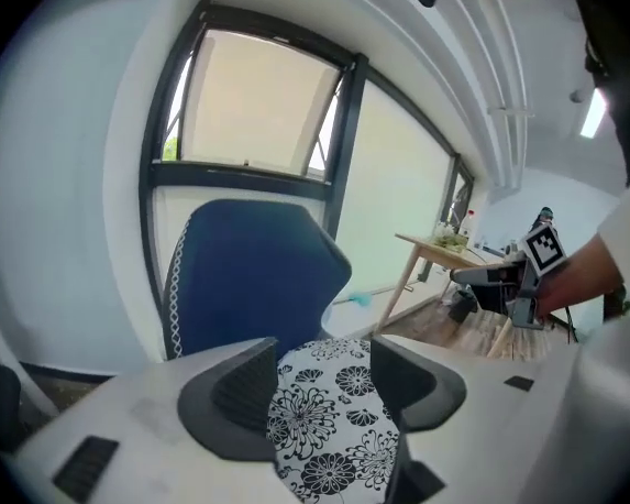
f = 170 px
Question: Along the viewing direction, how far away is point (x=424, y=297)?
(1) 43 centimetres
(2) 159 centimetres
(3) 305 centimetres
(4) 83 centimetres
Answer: 2

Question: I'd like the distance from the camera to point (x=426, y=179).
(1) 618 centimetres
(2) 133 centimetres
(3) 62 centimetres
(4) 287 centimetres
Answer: 2

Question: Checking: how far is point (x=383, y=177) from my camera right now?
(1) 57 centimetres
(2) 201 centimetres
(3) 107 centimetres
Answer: 3

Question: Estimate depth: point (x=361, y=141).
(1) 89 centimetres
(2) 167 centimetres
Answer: 1

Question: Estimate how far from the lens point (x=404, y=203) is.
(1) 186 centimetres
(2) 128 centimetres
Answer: 2

